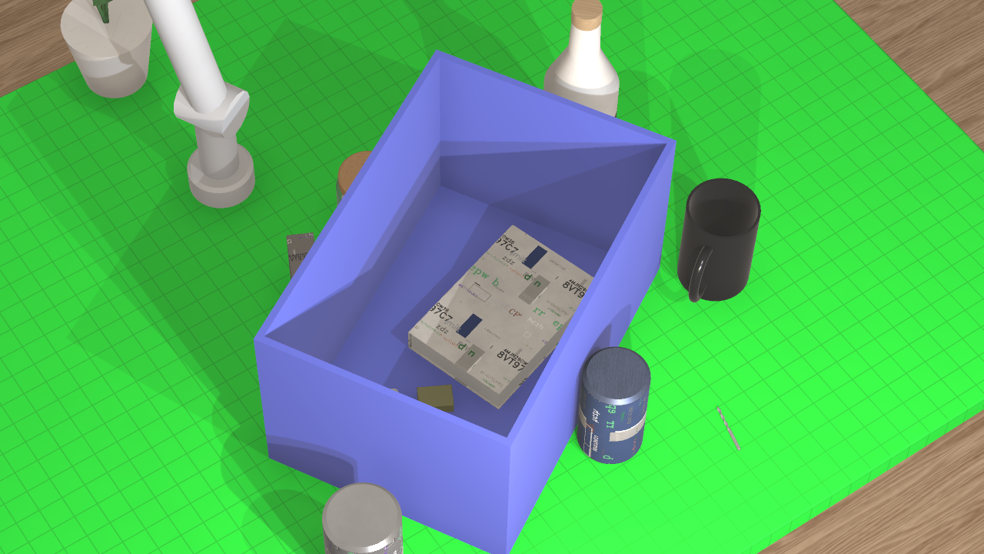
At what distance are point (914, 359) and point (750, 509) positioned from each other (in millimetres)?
250

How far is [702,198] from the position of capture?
7.897 feet

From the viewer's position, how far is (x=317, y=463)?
229.1cm

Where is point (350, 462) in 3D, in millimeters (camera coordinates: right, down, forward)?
(-136, 178, 2256)

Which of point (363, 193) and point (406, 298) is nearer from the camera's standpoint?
point (363, 193)

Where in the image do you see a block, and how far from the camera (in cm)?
(437,397), 235.2 cm

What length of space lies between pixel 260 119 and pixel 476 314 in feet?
1.19

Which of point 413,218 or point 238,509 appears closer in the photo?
point 238,509

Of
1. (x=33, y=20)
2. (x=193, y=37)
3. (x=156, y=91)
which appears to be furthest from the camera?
(x=33, y=20)

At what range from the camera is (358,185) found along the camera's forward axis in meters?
2.25

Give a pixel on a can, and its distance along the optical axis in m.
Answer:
(613,405), 2.233 m

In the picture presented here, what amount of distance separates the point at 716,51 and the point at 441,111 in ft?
1.26

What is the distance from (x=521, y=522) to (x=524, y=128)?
1.306 feet

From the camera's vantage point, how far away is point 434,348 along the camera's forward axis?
236.6 centimetres

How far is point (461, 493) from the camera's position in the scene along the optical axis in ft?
7.23

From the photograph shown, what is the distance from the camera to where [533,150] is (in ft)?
7.84

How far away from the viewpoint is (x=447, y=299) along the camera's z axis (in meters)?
2.40

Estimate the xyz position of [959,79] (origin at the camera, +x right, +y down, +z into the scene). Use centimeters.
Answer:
(73.4, -31.0, 369.0)

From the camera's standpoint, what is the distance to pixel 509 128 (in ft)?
7.80
